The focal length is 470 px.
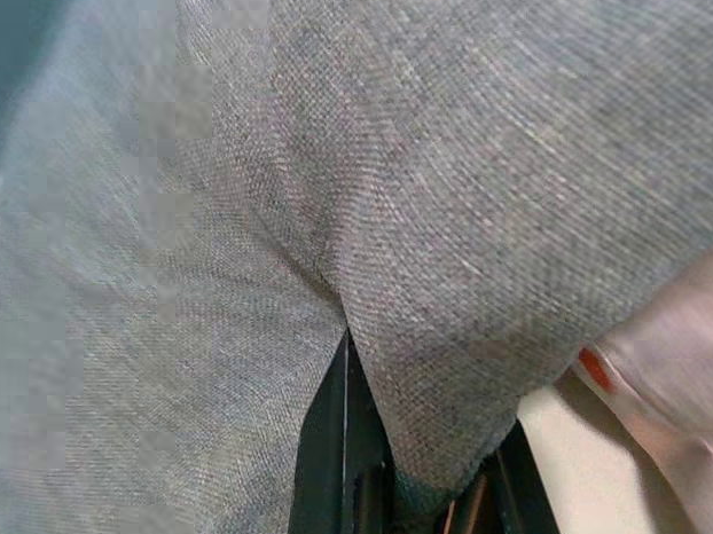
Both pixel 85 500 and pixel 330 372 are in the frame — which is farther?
pixel 85 500

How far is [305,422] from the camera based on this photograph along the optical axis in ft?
0.235

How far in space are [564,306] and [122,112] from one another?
119mm

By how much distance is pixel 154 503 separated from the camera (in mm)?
108

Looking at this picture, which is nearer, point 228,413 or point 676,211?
point 676,211

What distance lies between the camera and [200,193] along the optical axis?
4.33 inches

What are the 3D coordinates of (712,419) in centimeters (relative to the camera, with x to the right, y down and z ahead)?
(6.9, 3.0, 9.0)

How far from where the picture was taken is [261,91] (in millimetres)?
79

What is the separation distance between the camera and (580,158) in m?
0.054

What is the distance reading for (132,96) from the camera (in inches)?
4.66

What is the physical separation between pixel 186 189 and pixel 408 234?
0.239 ft

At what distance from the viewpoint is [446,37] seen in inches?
2.30

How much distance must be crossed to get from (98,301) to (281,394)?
62 millimetres

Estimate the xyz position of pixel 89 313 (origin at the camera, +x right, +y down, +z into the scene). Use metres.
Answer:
(-0.072, 0.013, 0.126)

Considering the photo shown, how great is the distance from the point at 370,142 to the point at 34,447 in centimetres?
12.6

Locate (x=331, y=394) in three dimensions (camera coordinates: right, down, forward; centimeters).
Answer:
(-0.4, 1.9, 7.1)

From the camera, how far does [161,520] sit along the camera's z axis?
106 millimetres

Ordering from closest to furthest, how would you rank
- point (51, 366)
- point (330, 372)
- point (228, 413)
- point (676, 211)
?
point (676, 211)
point (330, 372)
point (228, 413)
point (51, 366)

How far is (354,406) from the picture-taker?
69 mm

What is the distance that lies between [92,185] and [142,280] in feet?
0.110

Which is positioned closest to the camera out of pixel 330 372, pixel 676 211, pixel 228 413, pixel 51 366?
pixel 676 211

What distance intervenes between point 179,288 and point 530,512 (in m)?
0.092

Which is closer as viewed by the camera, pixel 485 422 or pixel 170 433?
pixel 485 422
